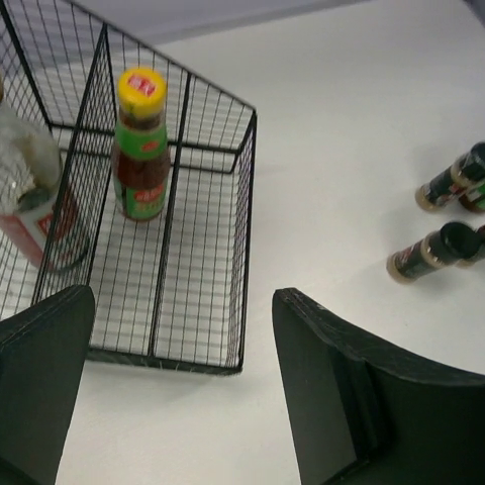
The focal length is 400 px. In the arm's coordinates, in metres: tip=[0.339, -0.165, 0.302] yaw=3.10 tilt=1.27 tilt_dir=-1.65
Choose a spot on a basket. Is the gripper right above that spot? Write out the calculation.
Basket: pixel (172, 300)
Where the gripper would land: (156, 367)
Error right in the image ≈ 0.015 m
Error up in the image ≈ 0.072 m
Image right, in the arm's axes = (cos(yaw), sin(yaw)) = (cos(3.10), sin(3.10)) = (-0.999, 0.042)
Image up, in the arm's axes = (-sin(yaw), cos(yaw)) = (-0.042, -0.999)
Move = error right * image right + error up * image up = 0.015 * (-0.999, 0.042) + 0.072 * (-0.042, -0.999) = (-0.018, -0.071) m
New position = tip + move = (0.339, -0.165) + (-0.018, -0.071) = (0.321, -0.236) m
Distance to move = sqrt((-0.018)^2 + (-0.071)^2) = 0.073 m
Lined up (within 0.02 m)? 0.073 >= 0.02, so no
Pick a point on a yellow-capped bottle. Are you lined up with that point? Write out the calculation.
Yellow-capped bottle: pixel (140, 149)
Where the gripper would land: (156, 367)
Error right in the image ≈ -0.024 m
Error up in the image ≈ 0.142 m
Image right, in the arm's axes = (cos(yaw), sin(yaw)) = (cos(3.10), sin(3.10)) = (-0.999, 0.042)
Image up, in the arm's axes = (-sin(yaw), cos(yaw)) = (-0.042, -0.999)
Move = error right * image right + error up * image up = -0.024 * (-0.999, 0.042) + 0.142 * (-0.042, -0.999) = (0.018, -0.143) m
New position = tip + move = (0.339, -0.165) + (0.018, -0.143) = (0.357, -0.308) m
Distance to move = sqrt(0.018^2 + (-0.143)^2) = 0.144 m
Lined up (within 0.02 m)? 0.144 >= 0.02, so no
